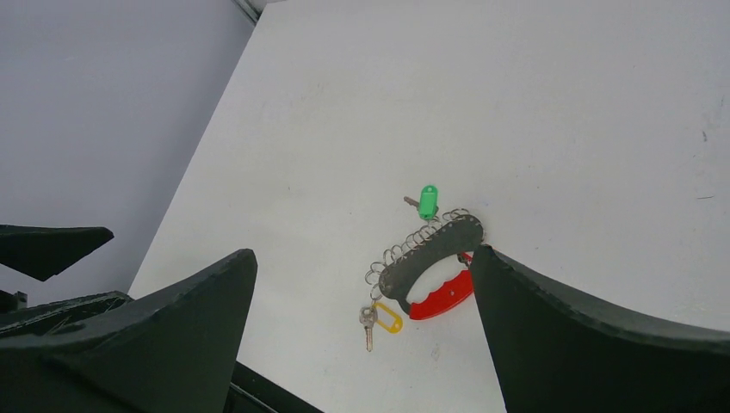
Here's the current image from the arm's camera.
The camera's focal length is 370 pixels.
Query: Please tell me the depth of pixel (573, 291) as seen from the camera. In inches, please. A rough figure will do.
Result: 4 inches
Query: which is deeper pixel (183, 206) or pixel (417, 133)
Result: pixel (183, 206)
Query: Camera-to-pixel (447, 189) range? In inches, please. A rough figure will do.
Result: 19 inches
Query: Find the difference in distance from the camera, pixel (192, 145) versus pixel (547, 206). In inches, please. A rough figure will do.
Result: 16 inches
